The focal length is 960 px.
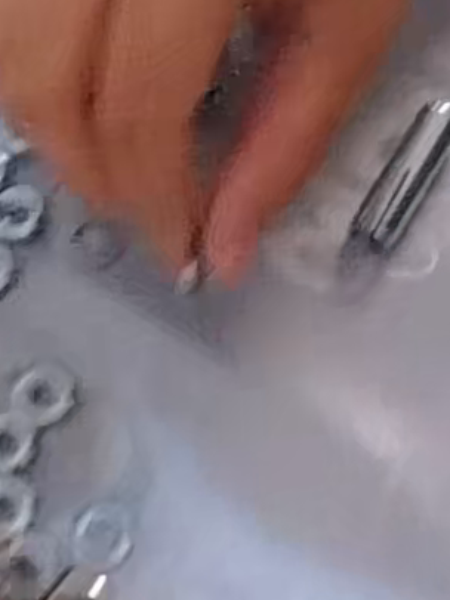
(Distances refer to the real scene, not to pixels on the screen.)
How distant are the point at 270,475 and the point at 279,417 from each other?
1.3 centimetres

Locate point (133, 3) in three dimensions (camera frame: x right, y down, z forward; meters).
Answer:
(-0.016, -0.053, 0.169)

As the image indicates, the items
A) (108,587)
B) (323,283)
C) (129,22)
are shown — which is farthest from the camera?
(323,283)

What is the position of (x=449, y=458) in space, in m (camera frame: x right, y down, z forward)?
(0.052, 0.036, 0.222)

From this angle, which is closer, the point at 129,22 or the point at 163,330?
the point at 129,22

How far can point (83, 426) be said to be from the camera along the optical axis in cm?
22.5

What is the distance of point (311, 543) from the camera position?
0.217 m

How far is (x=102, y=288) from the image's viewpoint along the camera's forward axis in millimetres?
233

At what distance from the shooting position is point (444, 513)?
217 mm

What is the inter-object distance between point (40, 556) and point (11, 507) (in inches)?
0.50

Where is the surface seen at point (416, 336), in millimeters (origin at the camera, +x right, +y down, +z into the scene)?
(46, 9, 231)

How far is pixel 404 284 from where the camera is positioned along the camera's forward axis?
0.769ft

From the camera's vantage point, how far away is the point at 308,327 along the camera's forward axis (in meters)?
0.232

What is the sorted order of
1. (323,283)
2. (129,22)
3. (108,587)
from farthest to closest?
(323,283) → (108,587) → (129,22)

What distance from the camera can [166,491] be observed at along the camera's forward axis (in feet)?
0.724

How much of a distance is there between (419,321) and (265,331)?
0.037 meters

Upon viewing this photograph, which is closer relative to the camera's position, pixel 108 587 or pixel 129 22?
pixel 129 22

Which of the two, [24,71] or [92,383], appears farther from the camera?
[92,383]

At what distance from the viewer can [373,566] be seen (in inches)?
8.43

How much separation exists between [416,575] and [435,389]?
4.2 centimetres

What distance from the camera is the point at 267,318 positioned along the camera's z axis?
0.764 feet

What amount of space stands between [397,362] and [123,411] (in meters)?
0.066
